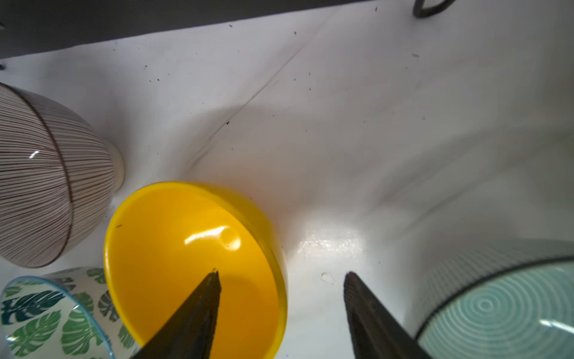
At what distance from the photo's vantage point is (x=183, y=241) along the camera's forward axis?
0.15 metres

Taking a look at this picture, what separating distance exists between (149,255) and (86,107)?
0.14m

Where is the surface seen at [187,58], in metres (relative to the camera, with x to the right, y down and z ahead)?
(-0.067, -0.077, 0.148)

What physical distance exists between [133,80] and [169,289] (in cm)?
15.4

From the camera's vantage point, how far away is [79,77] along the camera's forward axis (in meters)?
0.17

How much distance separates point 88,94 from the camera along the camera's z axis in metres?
0.17

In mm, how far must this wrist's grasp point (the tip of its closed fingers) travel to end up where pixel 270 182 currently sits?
69

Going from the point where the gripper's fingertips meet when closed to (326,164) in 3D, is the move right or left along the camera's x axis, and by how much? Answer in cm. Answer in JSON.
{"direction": "right", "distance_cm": 3.3}

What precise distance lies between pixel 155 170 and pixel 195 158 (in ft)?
0.14

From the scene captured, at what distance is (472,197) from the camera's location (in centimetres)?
11.9

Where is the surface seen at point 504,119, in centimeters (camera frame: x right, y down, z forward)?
(12.2, -2.6, 10.9)

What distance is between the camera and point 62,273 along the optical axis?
0.16 metres

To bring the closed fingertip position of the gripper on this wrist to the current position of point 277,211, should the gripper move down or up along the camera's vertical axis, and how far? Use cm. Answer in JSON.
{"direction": "up", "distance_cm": 2.2}

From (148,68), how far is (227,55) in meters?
0.07

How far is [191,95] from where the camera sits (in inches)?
5.98

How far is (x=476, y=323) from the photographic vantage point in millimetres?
124

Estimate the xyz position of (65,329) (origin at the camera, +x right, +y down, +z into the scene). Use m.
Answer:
(-0.210, 0.147, 0.199)

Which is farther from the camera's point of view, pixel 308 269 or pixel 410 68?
pixel 308 269

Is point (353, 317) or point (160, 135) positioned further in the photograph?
point (160, 135)

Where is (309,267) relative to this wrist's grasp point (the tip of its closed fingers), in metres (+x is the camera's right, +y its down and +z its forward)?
(0.024, 0.018, 0.058)

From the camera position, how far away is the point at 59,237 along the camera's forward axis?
12.3cm

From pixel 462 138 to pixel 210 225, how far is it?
17.3cm

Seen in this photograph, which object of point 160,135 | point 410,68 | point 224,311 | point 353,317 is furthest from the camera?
point 160,135

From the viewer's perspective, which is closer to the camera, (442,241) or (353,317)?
(353,317)

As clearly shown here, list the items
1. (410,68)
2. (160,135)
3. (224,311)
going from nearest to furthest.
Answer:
1. (410,68)
2. (224,311)
3. (160,135)

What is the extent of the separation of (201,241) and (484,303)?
191 millimetres

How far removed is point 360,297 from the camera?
0.259ft
